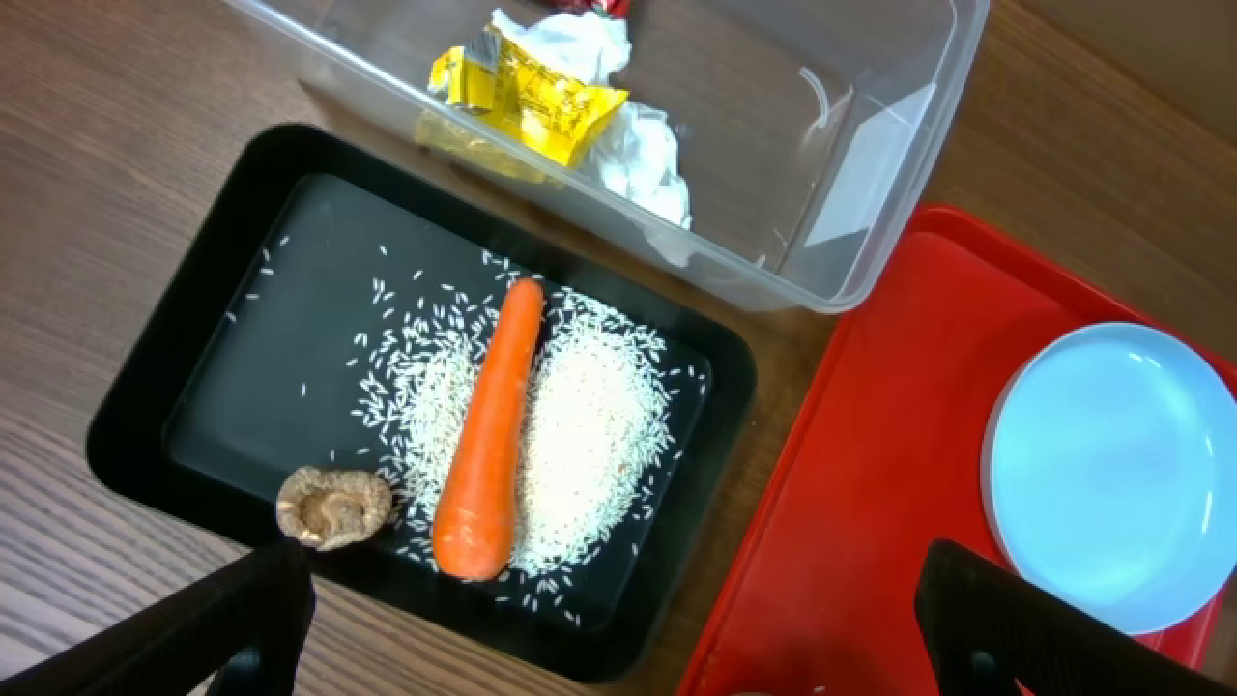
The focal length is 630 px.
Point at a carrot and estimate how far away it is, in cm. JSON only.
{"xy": [474, 519], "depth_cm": 29.2}
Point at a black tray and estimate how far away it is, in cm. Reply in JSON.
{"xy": [207, 426], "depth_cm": 31.3}
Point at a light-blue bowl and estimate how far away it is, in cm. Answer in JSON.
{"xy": [1110, 445], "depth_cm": 39.5}
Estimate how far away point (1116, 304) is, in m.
0.388
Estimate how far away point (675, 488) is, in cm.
34.6
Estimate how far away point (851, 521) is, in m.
0.365
